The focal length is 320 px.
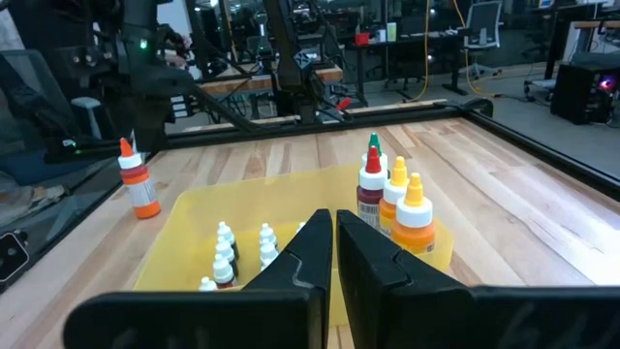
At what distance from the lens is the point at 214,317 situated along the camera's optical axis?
1.33 inches

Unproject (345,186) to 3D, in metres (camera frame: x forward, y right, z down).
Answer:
(0.406, 0.047, 0.016)

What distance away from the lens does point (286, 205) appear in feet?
1.337

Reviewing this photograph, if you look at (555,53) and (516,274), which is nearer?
(516,274)

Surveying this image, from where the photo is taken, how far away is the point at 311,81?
702mm

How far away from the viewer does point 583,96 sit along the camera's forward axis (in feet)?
9.575

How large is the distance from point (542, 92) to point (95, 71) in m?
4.643

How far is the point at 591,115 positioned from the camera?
2955mm

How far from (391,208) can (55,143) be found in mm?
842

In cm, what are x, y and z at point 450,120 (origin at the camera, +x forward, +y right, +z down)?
(73.3, 33.1, -12.4)

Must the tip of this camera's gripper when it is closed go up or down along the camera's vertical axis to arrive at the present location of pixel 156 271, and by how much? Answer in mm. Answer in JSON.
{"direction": "down", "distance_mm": 69}

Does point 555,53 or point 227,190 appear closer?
point 227,190

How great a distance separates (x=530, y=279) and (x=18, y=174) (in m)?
2.205

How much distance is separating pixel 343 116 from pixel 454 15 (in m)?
4.378

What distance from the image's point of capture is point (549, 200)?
15.75 inches

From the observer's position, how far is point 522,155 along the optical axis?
0.525m

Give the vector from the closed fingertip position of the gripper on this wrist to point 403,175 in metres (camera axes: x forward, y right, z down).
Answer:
(0.165, 0.072, -0.017)

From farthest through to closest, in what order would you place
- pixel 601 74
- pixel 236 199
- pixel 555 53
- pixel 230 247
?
pixel 555 53 > pixel 601 74 > pixel 236 199 > pixel 230 247

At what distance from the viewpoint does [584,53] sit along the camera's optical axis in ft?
10.707

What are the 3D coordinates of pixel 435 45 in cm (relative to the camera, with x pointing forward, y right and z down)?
(431.7, 174.3, -177.2)

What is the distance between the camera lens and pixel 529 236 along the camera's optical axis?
343 millimetres

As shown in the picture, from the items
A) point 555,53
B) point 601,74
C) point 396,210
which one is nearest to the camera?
point 396,210

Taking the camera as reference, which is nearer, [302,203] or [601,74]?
[302,203]

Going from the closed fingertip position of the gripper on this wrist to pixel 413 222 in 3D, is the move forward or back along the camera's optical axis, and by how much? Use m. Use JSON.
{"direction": "forward", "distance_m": 0.132}

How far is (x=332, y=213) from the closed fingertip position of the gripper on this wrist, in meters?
0.306

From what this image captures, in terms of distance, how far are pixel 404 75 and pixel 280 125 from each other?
4.207 m

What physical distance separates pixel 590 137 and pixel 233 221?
3412 mm
